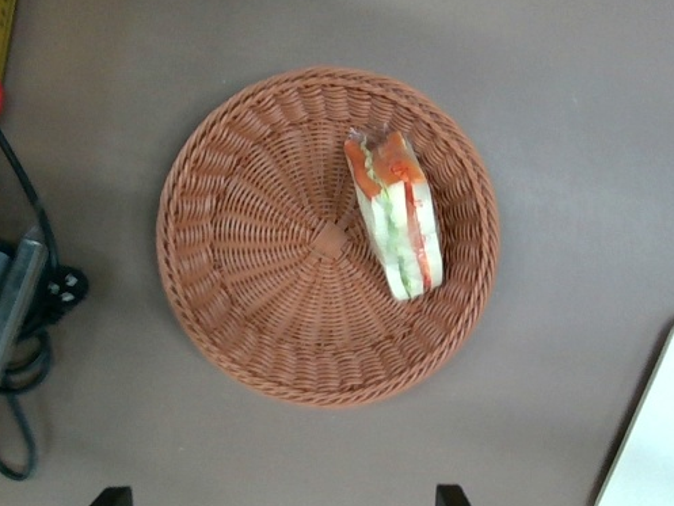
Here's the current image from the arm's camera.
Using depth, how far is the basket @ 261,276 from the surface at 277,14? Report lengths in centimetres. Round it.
They're about 23 cm apart.
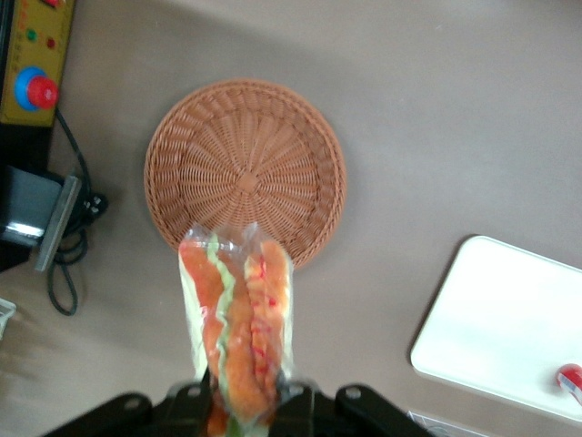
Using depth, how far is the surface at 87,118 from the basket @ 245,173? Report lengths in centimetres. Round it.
They're about 26 cm apart.
